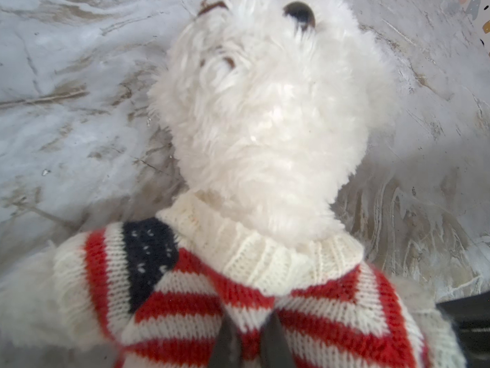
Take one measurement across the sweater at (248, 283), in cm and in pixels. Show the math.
Physical size ≈ 12.7 cm
Edge pixels: (54, 283), (392, 283)
Apparent size = 392 − 54 = 338 px
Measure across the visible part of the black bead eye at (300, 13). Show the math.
Physical size ≈ 1.4 cm
Edge pixels: (289, 3), (314, 26)
Apparent size = √((314 − 289)² + (26 − 3)²) = 34 px
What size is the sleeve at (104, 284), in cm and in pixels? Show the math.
Physical size ≈ 3.8 cm
Edge pixels: (56, 294), (164, 273)
Apparent size = √((164 − 56)² + (294 − 273)²) = 110 px
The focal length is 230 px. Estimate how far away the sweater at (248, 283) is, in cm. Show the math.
Distance = focal length × physical size / apparent size = 230 × 12.7 / 338 = 8.6 cm
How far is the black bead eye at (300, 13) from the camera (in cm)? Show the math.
Distance = focal length × physical size / apparent size = 230 × 1.4 / 34 = 9.5 cm
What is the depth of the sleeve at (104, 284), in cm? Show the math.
Distance = focal length × physical size / apparent size = 230 × 3.8 / 110 = 7.9 cm
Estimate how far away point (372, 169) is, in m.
0.232
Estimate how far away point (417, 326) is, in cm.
8.7
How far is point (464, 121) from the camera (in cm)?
33.3
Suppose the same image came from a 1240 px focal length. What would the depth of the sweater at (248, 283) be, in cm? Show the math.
Distance = focal length × physical size / apparent size = 1240 × 12.7 / 338 = 46.6 cm
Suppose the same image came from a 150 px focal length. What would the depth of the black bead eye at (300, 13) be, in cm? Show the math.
Distance = focal length × physical size / apparent size = 150 × 1.4 / 34 = 6.2 cm
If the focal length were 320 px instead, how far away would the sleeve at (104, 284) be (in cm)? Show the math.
Distance = focal length × physical size / apparent size = 320 × 3.8 / 110 = 11.1 cm
